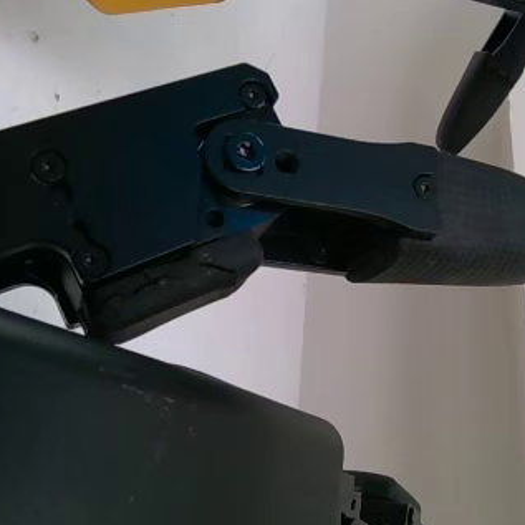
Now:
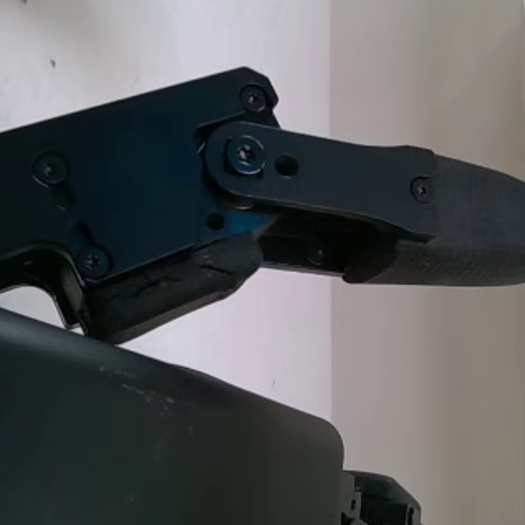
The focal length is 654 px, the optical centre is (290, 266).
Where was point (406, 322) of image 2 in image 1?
[376, 367]
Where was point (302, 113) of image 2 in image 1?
hidden
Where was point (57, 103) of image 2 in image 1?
hidden
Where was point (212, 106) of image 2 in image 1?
on the gripper
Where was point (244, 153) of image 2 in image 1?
on the gripper
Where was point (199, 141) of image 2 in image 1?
on the gripper
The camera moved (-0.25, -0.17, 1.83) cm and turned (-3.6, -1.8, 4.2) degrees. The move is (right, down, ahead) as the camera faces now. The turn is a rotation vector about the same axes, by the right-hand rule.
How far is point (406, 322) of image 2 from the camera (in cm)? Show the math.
Same point in image 1: (376, 367)
Lens distortion: small
Without the rotation = (376, 367) rotated by (3.6, 1.8, -4.2) degrees = (402, 318)
Parallax in x = 402 - 406 = -4 px, too small to triangulate
Depth ≈ 77.2 cm
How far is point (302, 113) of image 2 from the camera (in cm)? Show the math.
Same point in image 1: hidden, so can't triangulate
Depth ≈ 65.4 cm
